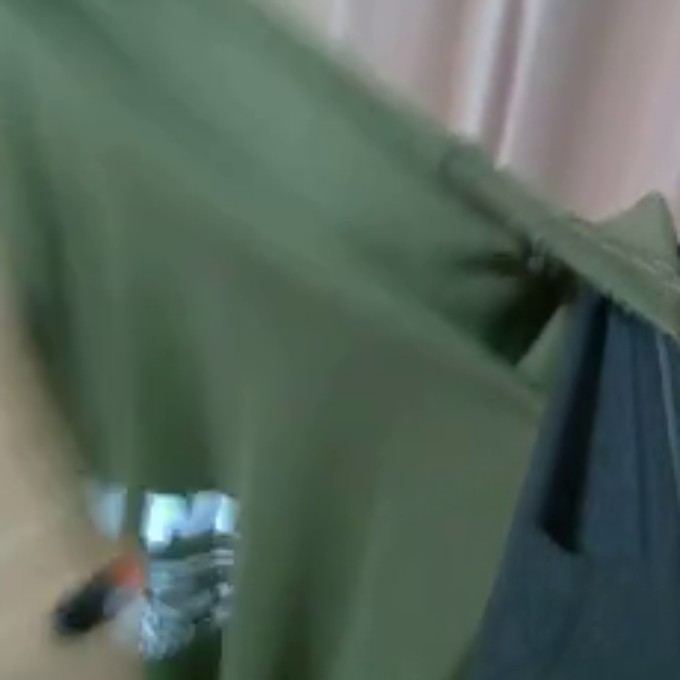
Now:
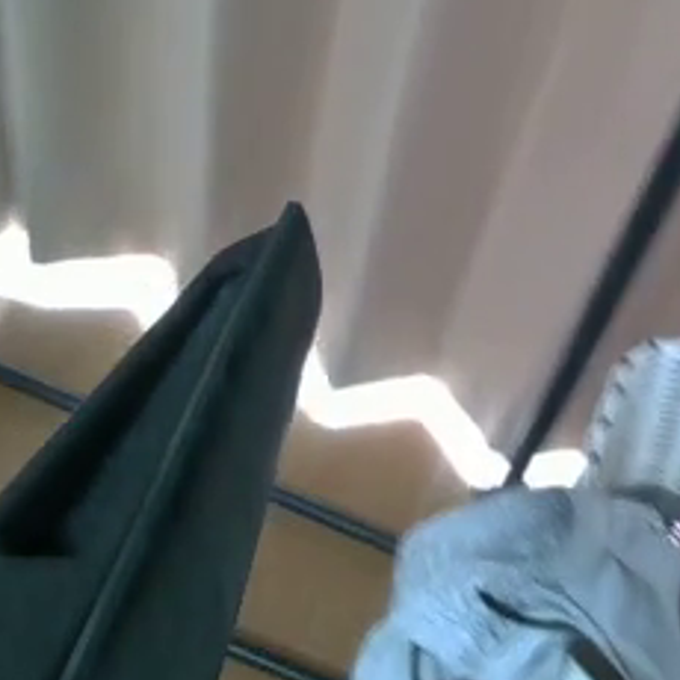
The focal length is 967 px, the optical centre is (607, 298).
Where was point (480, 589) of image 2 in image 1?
out of view
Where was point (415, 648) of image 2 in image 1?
out of view
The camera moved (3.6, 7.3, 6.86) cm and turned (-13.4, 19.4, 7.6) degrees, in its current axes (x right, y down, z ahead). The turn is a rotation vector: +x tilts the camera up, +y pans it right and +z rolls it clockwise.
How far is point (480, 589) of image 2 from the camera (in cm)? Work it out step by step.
In image 1: out of view, so can't triangulate
Depth ≈ 49.5 cm
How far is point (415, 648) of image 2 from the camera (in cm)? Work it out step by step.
In image 1: out of view, so can't triangulate
Depth ≈ 52.6 cm
